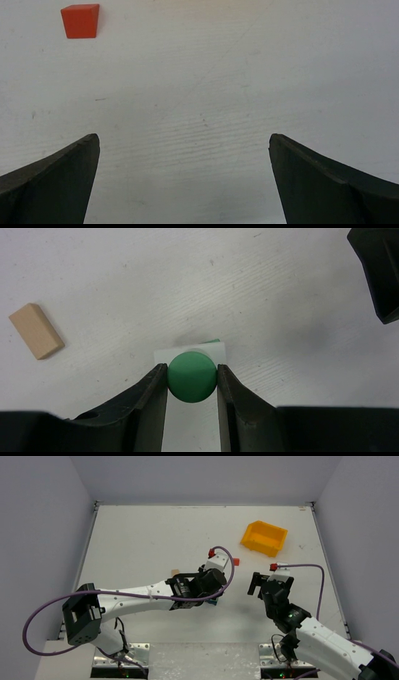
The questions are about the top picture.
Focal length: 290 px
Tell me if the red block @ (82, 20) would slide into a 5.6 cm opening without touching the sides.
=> yes
